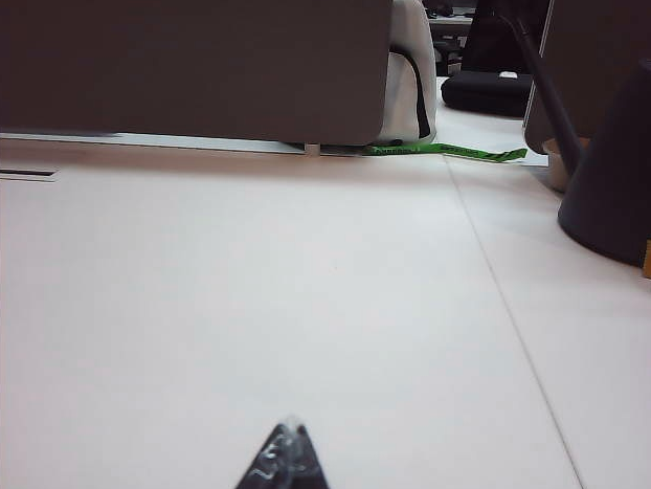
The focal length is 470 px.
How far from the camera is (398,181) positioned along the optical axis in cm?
62.4

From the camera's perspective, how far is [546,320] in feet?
1.222

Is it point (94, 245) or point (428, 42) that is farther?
point (428, 42)

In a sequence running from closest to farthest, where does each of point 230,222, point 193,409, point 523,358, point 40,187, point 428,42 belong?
point 193,409
point 523,358
point 230,222
point 40,187
point 428,42

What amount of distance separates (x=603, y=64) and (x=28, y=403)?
69.9 centimetres

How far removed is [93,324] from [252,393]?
142 millimetres

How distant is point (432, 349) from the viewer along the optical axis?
341mm

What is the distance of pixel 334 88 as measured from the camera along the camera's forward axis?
645 mm

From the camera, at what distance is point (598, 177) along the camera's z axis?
0.464 m

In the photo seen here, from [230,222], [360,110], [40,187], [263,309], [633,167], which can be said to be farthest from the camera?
[360,110]

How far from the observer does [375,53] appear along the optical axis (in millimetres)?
619

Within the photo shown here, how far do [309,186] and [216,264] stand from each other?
206mm

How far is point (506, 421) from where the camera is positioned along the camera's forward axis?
0.287 metres

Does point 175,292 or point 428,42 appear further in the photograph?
point 428,42

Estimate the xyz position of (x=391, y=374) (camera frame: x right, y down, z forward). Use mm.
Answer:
(44, 87, 319)

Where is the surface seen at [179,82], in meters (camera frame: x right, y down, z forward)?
(-0.200, -0.222, 0.657)

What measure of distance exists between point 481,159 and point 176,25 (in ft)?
1.520

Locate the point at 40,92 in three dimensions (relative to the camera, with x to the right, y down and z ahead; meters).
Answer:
(-0.402, -0.214, 0.680)

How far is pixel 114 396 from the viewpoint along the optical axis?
0.980 feet

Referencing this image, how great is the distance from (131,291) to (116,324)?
0.041m

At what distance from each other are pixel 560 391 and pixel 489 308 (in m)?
0.090

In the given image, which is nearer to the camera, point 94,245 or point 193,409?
point 193,409

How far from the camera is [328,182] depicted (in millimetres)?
614
